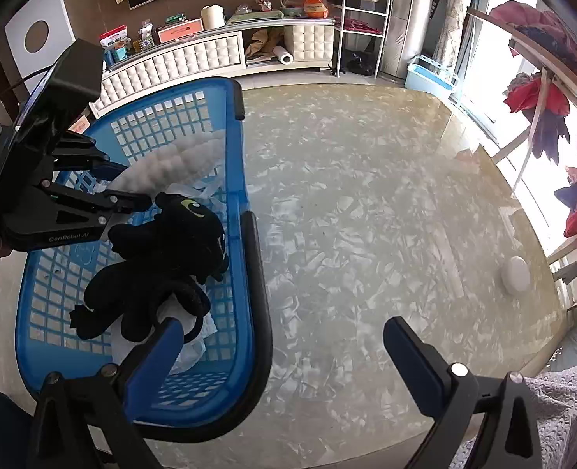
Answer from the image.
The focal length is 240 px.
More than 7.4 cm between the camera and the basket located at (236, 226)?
yes
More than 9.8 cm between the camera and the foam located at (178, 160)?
yes
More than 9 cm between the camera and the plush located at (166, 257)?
yes
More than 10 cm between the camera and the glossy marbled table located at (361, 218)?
yes
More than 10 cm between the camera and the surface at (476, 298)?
yes
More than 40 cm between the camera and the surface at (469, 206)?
no
